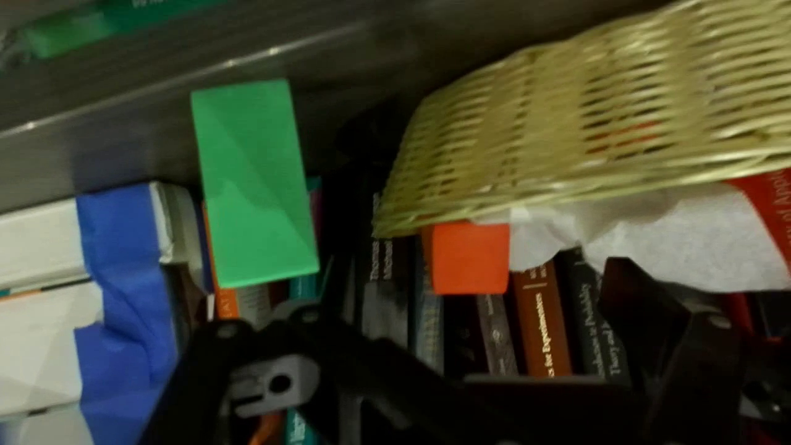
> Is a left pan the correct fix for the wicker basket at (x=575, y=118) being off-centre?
no
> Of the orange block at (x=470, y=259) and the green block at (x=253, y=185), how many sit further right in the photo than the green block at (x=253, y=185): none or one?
one
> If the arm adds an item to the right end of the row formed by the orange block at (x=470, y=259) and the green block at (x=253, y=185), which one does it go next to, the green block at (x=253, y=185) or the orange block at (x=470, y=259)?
the orange block
